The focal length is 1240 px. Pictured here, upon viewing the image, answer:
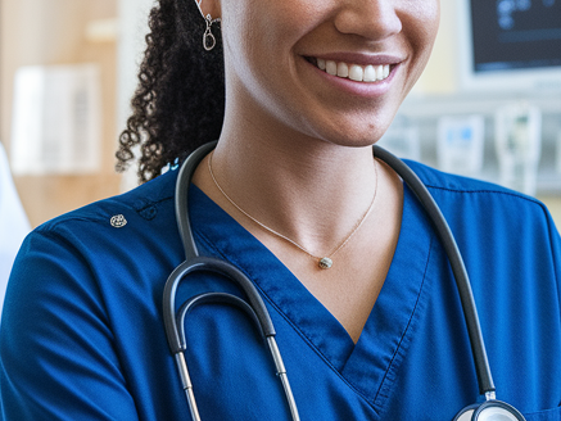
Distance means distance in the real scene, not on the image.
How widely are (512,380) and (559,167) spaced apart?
67.0 inches

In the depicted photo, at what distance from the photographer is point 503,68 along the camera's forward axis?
258 cm

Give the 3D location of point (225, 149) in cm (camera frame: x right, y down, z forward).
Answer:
(-5, -6, 119)

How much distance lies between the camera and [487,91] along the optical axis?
2627 millimetres

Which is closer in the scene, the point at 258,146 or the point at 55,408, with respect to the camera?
the point at 55,408

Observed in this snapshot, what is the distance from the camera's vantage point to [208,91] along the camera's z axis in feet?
4.41

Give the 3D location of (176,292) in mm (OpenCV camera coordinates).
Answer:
(-88, 69, 1061)

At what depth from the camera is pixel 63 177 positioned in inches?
153

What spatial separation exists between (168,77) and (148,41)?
0.07 meters

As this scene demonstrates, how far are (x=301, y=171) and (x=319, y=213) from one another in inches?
1.8

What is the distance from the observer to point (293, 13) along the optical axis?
1.09 metres

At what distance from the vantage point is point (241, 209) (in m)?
1.17

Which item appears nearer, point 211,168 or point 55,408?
point 55,408

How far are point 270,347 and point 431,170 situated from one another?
1.04 ft

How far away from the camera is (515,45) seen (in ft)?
8.39

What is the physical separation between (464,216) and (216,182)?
24cm

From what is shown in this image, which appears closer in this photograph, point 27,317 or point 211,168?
point 27,317

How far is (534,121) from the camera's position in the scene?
8.51 ft

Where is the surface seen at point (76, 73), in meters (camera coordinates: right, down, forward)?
(-0.62, -0.42, 3.85)

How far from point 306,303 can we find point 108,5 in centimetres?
279

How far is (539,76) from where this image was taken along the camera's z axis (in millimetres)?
2536
